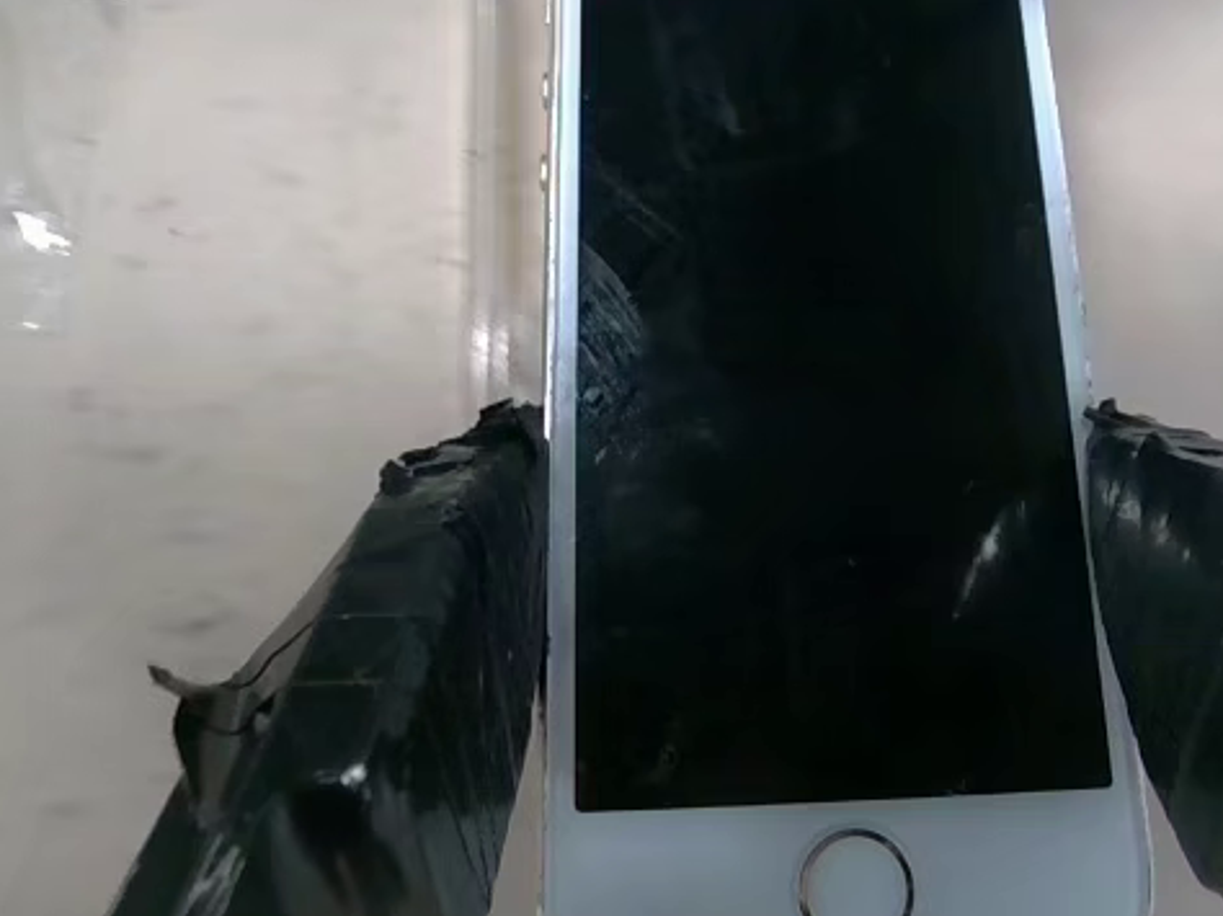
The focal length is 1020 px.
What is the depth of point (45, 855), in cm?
9.8
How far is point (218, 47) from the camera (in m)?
0.119
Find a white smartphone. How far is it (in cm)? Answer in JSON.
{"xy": [814, 429], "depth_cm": 10.0}
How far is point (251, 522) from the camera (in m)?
0.107
